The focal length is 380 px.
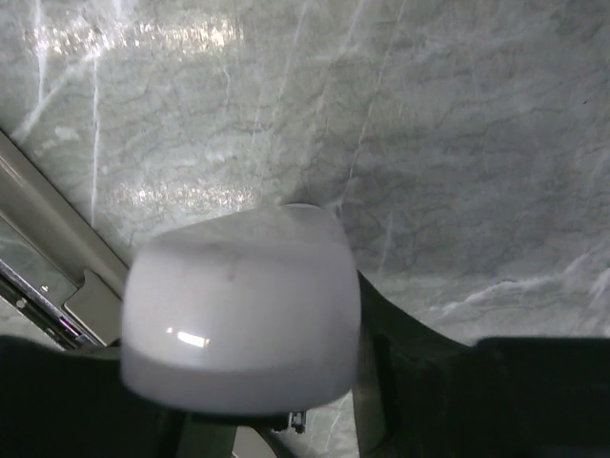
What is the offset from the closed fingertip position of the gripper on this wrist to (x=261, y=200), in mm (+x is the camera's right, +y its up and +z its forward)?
(-15, 29, 2)

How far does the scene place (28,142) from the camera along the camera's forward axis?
5.75 inches

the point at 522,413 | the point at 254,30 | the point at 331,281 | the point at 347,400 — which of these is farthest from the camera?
the point at 347,400

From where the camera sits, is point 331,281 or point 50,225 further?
point 50,225

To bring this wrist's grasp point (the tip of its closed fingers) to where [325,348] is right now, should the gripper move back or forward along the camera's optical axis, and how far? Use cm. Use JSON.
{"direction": "back", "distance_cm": 7.7}

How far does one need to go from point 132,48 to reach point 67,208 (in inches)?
2.91

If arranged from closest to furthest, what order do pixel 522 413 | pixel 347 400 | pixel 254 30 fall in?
pixel 522 413, pixel 254 30, pixel 347 400

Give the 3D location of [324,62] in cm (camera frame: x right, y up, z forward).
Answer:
(0.4, 5.6, 12.8)

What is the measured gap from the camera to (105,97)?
0.450ft

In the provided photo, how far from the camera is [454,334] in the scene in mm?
176

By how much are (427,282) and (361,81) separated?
8.9 centimetres

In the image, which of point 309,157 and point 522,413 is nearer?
point 522,413

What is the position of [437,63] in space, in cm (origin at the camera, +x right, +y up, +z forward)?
(4.2, 5.5, 12.6)

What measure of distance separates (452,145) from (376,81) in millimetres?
37

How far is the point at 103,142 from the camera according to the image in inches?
5.69

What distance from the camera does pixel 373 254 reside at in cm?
16.0

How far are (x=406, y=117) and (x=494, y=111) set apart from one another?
31 millimetres

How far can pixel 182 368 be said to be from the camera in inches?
2.43

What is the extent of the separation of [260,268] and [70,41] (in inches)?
4.71

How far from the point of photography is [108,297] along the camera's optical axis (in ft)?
0.53

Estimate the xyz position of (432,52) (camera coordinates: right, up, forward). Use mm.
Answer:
(40, 58, 125)

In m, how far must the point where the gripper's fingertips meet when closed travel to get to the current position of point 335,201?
0.03

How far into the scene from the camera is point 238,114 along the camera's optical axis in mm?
137

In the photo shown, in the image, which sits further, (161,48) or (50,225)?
(50,225)

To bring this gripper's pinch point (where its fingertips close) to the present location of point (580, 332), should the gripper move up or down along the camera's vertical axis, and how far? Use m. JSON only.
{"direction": "down", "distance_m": 0.030}

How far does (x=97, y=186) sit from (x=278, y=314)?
12.2 centimetres

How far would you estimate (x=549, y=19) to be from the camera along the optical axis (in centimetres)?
11.9
